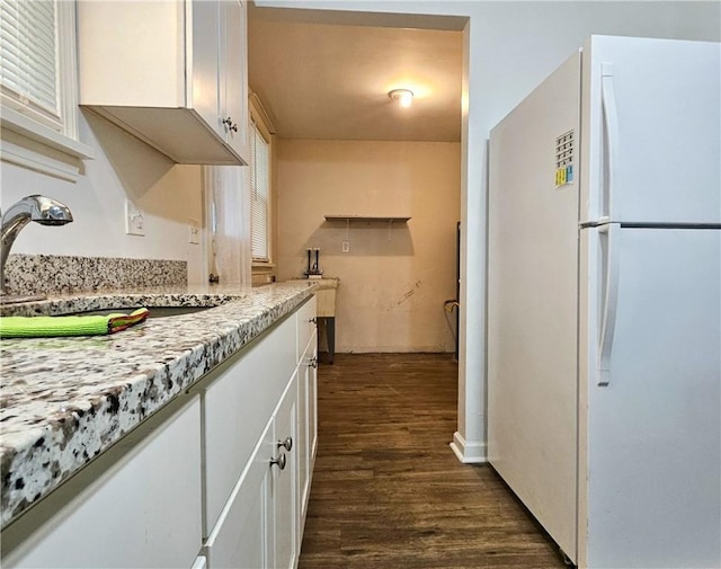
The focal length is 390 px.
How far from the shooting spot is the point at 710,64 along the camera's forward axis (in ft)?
3.75

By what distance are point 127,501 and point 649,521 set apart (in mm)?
1485

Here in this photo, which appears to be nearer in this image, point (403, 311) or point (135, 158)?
point (135, 158)

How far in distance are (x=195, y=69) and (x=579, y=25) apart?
193 cm

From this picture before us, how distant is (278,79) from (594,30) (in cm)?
217

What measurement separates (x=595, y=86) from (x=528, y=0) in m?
1.21

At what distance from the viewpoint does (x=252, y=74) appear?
300 centimetres

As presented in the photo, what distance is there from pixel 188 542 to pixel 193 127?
1.31 m

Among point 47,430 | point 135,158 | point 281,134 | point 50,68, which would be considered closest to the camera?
point 47,430

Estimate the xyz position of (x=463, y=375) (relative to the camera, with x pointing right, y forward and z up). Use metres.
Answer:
(0.54, 2.02, -0.48)

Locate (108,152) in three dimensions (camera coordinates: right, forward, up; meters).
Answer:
(-0.85, 1.30, 0.44)

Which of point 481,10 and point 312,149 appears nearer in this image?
point 481,10

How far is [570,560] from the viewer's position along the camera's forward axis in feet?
4.17

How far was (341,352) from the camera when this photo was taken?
14.9 feet

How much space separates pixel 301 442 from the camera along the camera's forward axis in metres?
1.26

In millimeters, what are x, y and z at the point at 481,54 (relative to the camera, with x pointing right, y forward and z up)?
(611, 1948, 1159)

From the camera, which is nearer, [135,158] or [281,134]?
[135,158]

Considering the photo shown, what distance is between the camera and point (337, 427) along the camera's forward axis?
2365mm

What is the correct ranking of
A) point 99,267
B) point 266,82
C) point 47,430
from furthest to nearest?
point 266,82
point 99,267
point 47,430

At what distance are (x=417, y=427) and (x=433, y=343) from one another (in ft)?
7.41

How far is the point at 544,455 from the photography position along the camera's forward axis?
1.37 meters

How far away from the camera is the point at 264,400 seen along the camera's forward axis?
0.73 meters

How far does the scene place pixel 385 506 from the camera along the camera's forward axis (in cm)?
159
